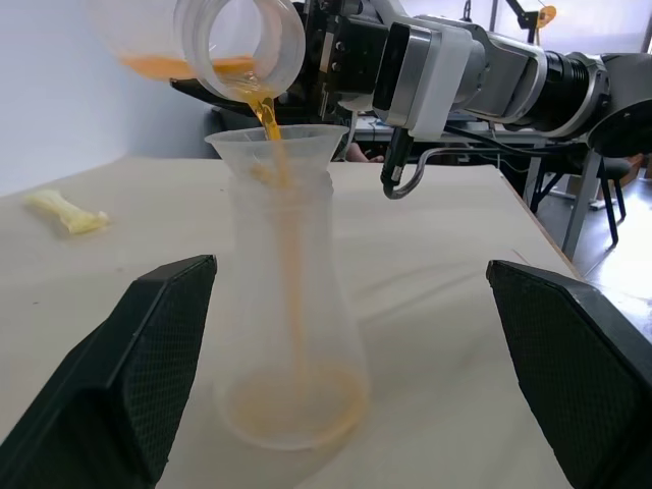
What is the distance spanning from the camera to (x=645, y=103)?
0.272 m

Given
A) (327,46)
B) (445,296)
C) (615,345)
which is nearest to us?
(615,345)

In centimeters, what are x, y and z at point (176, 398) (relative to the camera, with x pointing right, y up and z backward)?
(-2.7, -2.8, -7.3)

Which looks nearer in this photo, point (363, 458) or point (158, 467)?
point (158, 467)

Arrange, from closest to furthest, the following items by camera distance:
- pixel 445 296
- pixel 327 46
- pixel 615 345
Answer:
pixel 615 345 < pixel 327 46 < pixel 445 296

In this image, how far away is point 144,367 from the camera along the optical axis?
62 mm

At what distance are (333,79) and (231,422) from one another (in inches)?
7.24

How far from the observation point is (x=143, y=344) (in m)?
0.062

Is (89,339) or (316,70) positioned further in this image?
(316,70)

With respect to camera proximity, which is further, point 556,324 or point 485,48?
point 485,48

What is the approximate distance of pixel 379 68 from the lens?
19.3cm

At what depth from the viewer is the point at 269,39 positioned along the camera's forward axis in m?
0.171

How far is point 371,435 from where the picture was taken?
20.5 cm

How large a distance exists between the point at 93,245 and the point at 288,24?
1.251 feet

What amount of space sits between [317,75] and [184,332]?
0.159m

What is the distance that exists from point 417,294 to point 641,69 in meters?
0.226

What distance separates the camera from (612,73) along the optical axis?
0.924ft

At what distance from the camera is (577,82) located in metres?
0.271

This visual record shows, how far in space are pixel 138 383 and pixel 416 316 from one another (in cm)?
26.7

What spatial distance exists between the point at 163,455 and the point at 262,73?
0.506 feet

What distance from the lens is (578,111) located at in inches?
11.01

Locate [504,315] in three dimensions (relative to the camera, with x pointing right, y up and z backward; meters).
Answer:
(0.042, -0.016, -0.093)

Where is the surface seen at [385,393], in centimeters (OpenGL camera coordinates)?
(3.5, -8.5, -23.1)
